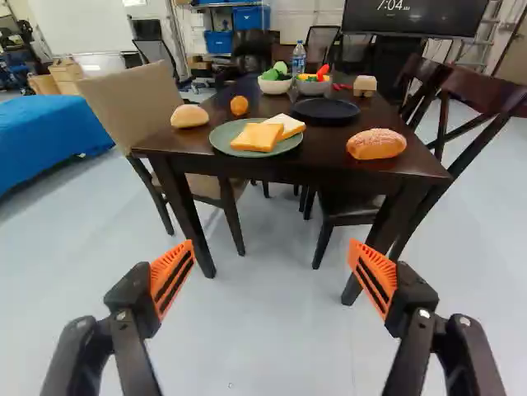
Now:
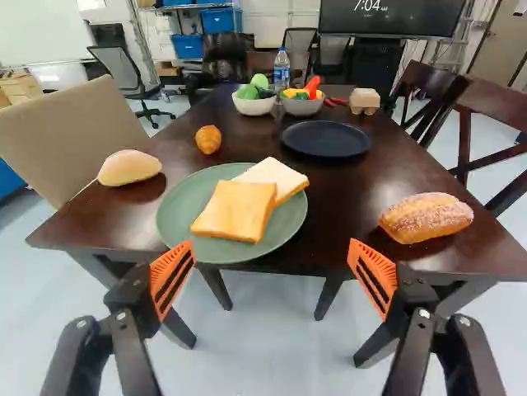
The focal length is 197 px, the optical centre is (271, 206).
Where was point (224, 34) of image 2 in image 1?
[252, 30]
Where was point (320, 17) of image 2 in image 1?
[344, 16]
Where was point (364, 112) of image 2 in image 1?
[363, 95]
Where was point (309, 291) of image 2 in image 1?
[308, 249]
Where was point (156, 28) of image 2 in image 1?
[191, 24]
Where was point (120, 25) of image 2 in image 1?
[158, 21]
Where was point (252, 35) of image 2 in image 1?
[278, 32]
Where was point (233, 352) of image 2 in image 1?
[244, 282]
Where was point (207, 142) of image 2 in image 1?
[238, 105]
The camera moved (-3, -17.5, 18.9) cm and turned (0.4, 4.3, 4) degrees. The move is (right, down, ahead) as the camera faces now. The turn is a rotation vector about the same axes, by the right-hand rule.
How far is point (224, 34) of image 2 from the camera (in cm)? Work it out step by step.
Match in image 1: (252, 30)
Lens distortion: small
Corrected for the turn = (252, 30) rotated by (-0.4, -4.3, -4) degrees = (225, 33)
Parallax in x = 225 - 224 = 1 px, too small to triangulate
Depth by eye: about 231.8 cm
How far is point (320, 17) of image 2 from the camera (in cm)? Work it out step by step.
Match in image 1: (344, 16)
Lens distortion: small
Corrected for the turn = (344, 16) rotated by (-0.4, -4.3, -4) degrees = (314, 19)
Parallax in x = 314 - 320 = -6 px, too small to triangulate
Depth by eye: about 267.3 cm
